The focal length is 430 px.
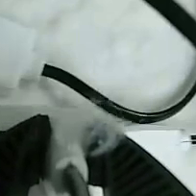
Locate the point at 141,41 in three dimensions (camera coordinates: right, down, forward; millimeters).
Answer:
(20, -26, 200)

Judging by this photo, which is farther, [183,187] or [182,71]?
[182,71]

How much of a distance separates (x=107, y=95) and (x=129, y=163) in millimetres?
77

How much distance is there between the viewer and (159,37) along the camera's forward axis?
0.203m

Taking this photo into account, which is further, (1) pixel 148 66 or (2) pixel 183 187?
(1) pixel 148 66

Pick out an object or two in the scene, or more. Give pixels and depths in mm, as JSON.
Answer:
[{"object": "small white plug", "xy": [81, 142], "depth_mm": 125}]

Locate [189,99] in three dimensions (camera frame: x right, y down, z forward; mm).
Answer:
(41, 1, 196)

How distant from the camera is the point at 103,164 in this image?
0.119m

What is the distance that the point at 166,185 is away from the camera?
10.7 cm

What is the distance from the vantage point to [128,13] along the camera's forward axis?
202mm

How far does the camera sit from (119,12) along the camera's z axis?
0.201 metres

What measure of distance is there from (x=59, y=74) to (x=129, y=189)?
0.086m

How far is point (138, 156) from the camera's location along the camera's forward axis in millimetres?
119

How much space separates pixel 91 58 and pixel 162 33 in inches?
1.45

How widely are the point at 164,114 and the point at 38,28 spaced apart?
2.65 inches

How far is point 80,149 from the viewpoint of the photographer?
0.123m

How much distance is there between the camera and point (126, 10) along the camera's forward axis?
20.2 centimetres
